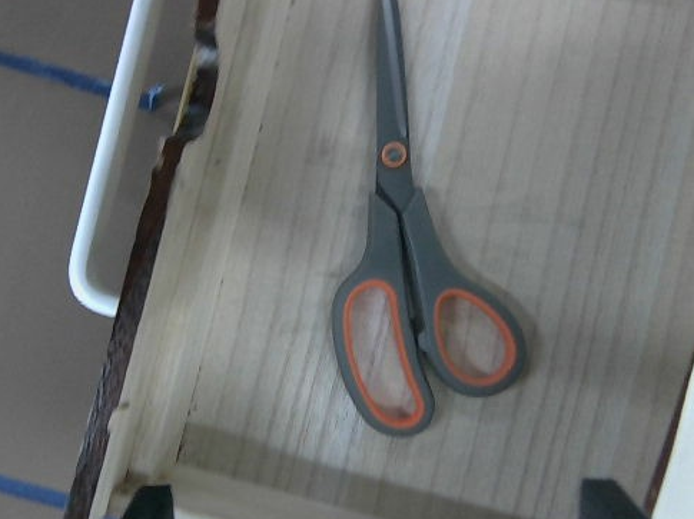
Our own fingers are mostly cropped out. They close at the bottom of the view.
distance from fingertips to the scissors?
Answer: 14.2 centimeters
